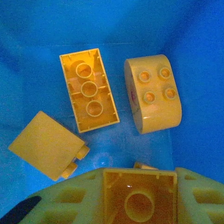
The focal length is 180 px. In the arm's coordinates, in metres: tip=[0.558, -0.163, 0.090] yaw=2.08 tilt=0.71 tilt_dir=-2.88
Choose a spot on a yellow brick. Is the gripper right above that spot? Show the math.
Yellow brick: pixel (139, 193)
Where the gripper would land: (139, 178)
Gap right in the picture ≈ -0.004 m
Gap up in the picture ≈ -0.003 m
Picture right, in the arm's axes = (cos(yaw), sin(yaw)) = (cos(2.08), sin(2.08)) = (-0.487, 0.873)
Picture up, in the arm's axes = (-sin(yaw), cos(yaw)) = (-0.873, -0.487)
Move = gap right × picture right + gap up × picture up = -0.004 × (-0.487, 0.873) + (-0.003) × (-0.873, -0.487) = (0.005, -0.002) m
Target = tip + move = (0.558, -0.163) + (0.005, -0.002) = (0.563, -0.165) m
Distance to move = √(0.005² + (-0.002)²) = 0.005 m
Lined up (within 0.02 m)? 0.005 < 0.02, so yes
